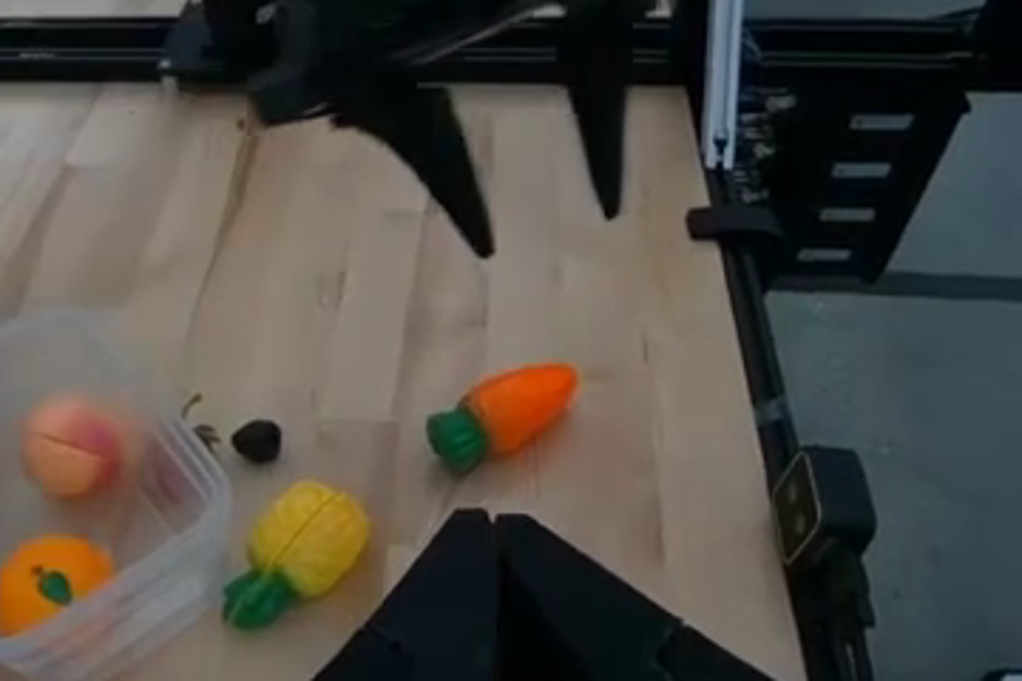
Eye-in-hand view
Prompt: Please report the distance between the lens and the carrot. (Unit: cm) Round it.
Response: 48

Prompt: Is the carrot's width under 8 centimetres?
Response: Yep

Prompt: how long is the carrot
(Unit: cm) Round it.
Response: 9

